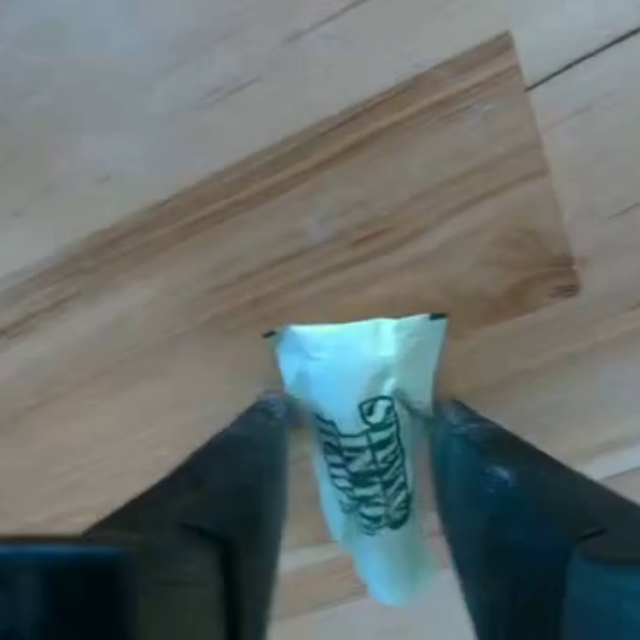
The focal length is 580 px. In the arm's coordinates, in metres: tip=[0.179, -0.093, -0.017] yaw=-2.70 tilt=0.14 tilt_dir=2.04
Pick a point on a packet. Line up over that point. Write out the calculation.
Packet: at (358, 464)
Going straight down, the gripper lands at: (366, 425)
Error right in the picture ≈ -0.003 m
Error up in the picture ≈ 0.003 m
Picture right, in the arm's axes = (cos(yaw), sin(yaw)) = (cos(-2.70), sin(-2.70)) = (-0.904, -0.427)
Picture up, in the arm's axes = (-sin(yaw), cos(yaw)) = (0.427, -0.904)
Move = error right × picture right + error up × picture up = -0.003 × (-0.904, -0.427) + 0.003 × (0.427, -0.904) = (0.004, -0.001) m
Goal = tip + move = (0.179, -0.093) + (0.004, -0.001) = (0.183, -0.094) m
Distance to move = √(0.004² + (-0.001)²) = 0.004 m
Lined up before moving (within 0.02 m)? 0.004 < 0.02, so yes
